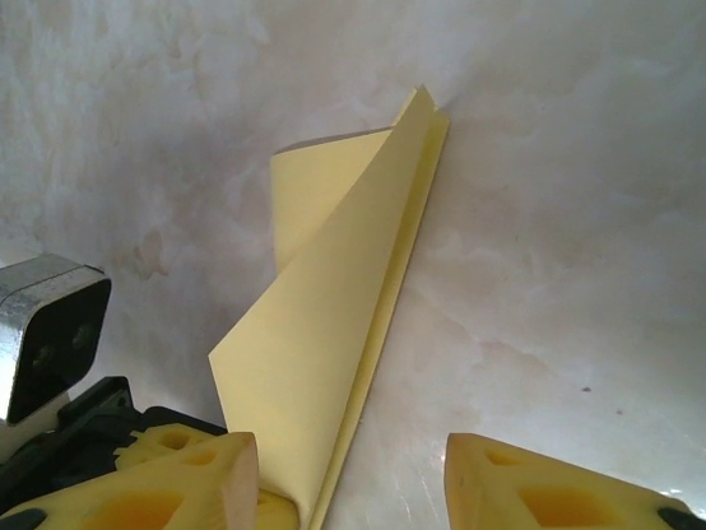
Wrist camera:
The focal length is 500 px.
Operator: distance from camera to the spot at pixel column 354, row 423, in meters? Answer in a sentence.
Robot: Along the camera's viewing axis, the spot at pixel column 354, row 423 is 0.173 m out.
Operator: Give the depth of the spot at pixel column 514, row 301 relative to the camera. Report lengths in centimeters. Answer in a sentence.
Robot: The distance from the camera to the spot at pixel column 514, row 301 is 13.1 cm.
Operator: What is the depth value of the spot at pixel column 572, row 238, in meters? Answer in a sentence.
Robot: The spot at pixel column 572, row 238 lies at roughly 0.119 m from the camera.
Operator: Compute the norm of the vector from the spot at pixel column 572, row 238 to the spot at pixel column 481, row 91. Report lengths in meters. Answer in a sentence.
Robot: The direct distance between the spot at pixel column 572, row 238 and the spot at pixel column 481, row 91 works out to 0.046 m.
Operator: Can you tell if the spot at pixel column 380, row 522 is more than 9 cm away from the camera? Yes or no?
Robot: Yes.
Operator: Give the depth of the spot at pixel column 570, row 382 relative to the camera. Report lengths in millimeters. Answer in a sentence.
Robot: The depth of the spot at pixel column 570, row 382 is 123 mm.
